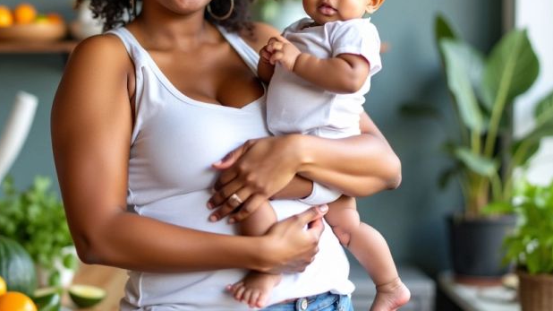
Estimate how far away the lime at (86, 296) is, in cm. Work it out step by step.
Edges: (67, 292), (106, 295)
Actual span ≈ 9.8 cm
Span in pixels = sqrt((106 - 67)^2 + (295 - 292)^2) = 39 px
Focal length ≈ 910 px
Depth = focal length * actual span / span in pixels = 910 * 9.8 / 39 = 228.7 cm
